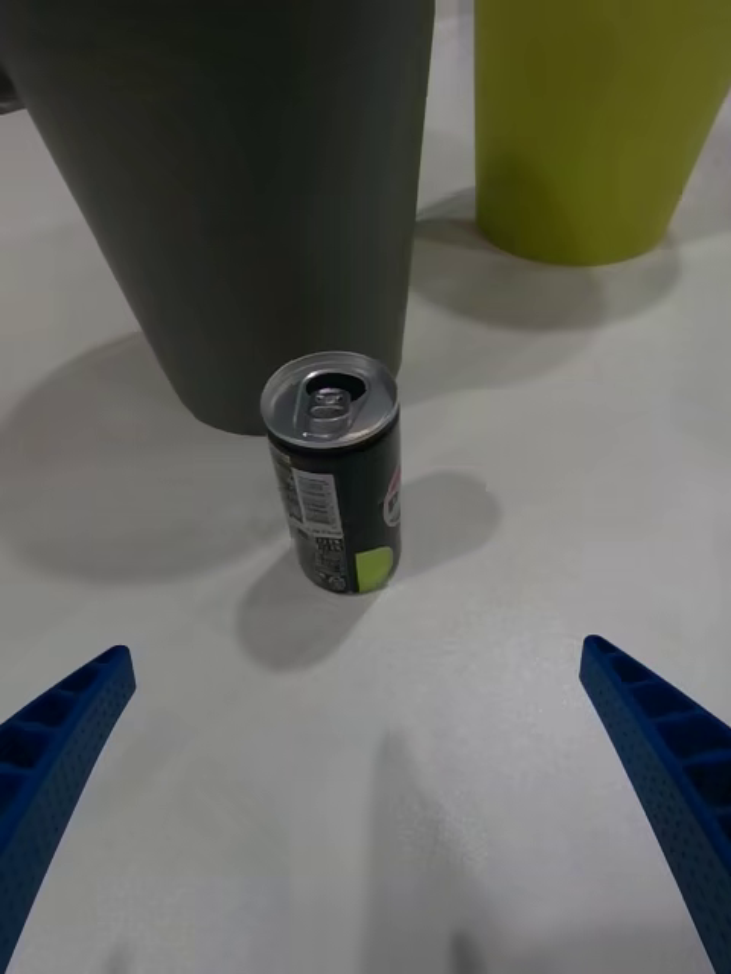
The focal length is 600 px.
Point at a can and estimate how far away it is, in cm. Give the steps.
Pixel: (334, 437)
Edge pixels: (275, 475), (399, 470)
Apparent size = sqrt((399 - 275)^2 + (475 - 470)^2) = 124 px
Real size: about 4.8 cm
Distance = focal length * real size / apparent size = 600 * 4.8 / 124 = 23.2 cm
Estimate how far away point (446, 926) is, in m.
0.20
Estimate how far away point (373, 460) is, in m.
0.22
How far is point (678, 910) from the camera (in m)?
0.20
